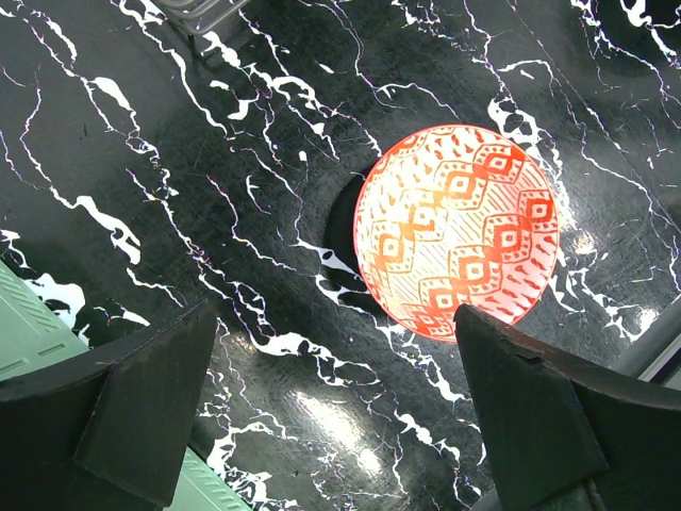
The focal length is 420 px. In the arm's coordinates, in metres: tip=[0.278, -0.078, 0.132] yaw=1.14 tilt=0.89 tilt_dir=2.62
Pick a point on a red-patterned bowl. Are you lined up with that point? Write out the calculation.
Red-patterned bowl: at (458, 220)
Going straight down, the gripper lands at: (315, 292)
Offset right in the picture ≈ 0.092 m
Offset up in the picture ≈ 0.048 m
Picture right, in the arm's axes = (cos(yaw), sin(yaw)) = (cos(1.14), sin(1.14)) = (0.418, 0.909)
Picture up, in the arm's axes = (-sin(yaw), cos(yaw)) = (-0.909, 0.418)
Move = offset right × picture right + offset up × picture up = 0.092 × (0.418, 0.909) + 0.048 × (-0.909, 0.418) = (-0.005, 0.104) m
Goal = tip + move = (0.278, -0.078) + (-0.005, 0.104) = (0.273, 0.026) m
Distance to move = √((-0.005)² + 0.104²) = 0.104 m
Lined up (within 0.02 m)? 0.104 ≥ 0.02, so no
